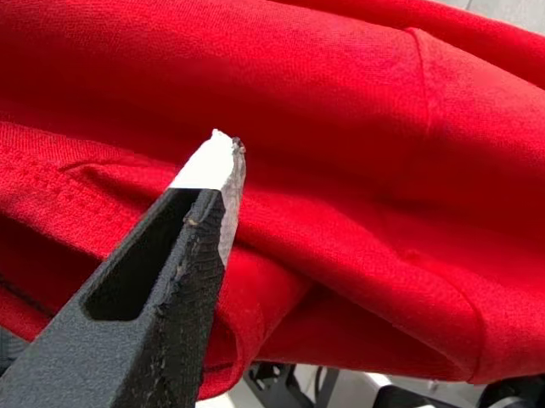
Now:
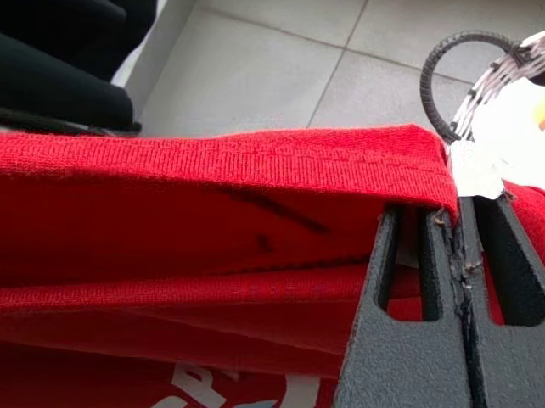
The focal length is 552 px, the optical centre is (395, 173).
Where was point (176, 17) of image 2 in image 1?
out of view
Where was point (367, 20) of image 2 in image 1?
out of view
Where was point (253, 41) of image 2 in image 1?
out of view
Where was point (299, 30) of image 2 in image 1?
out of view
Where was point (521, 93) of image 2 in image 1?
out of view
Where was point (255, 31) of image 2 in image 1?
out of view
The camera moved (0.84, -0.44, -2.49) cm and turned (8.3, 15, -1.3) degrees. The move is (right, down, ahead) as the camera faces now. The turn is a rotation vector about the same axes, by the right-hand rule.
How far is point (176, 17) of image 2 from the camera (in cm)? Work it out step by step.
Same point in image 1: out of view, so can't triangulate
Estimated depth: about 151.1 cm
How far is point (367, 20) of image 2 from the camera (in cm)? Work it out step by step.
Same point in image 1: out of view, so can't triangulate
Estimated depth: about 120.9 cm
